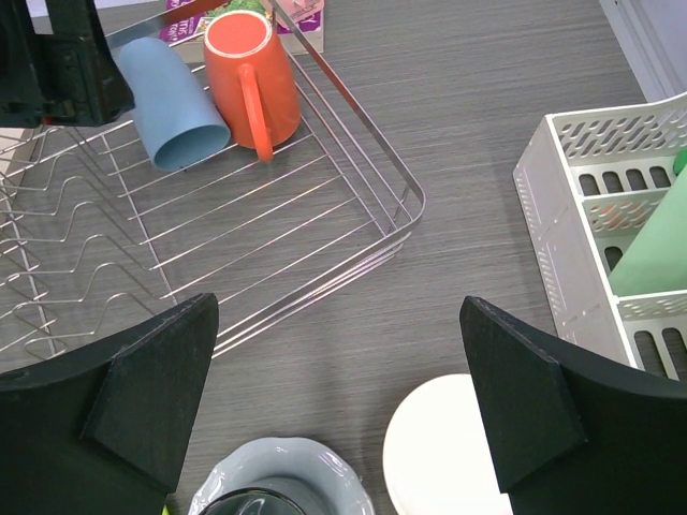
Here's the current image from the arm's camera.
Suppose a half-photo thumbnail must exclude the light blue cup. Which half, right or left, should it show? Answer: right
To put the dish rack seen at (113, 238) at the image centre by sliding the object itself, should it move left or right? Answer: right
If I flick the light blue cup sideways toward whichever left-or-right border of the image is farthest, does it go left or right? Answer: right
